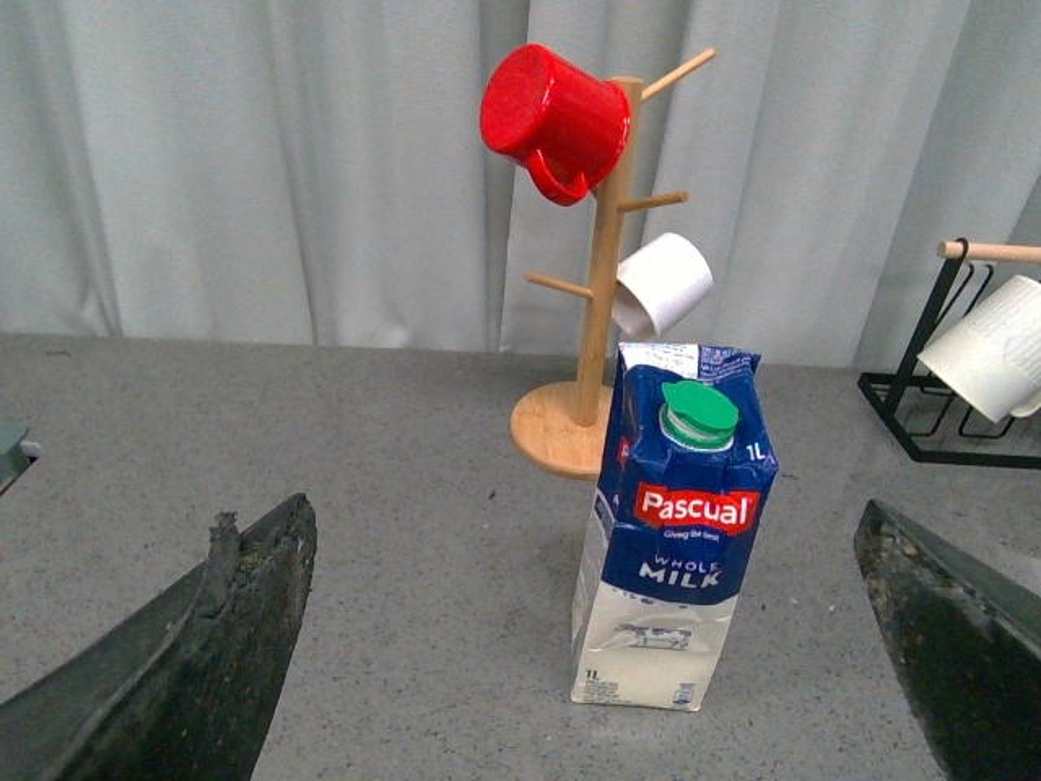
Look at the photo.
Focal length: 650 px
Is the red mug less broad than 2.9 cm?
A: Yes
B: No
=> B
left or right: which way must the cup shift to be centred horizontally in the frame?
A: right
B: left
=> B
I need the cup at the red mug. Do I move it left or right in the picture?
A: left
B: right
=> A
Does the cup need to move down or up in the image so that it reaches the red mug?
A: down
B: up
=> B
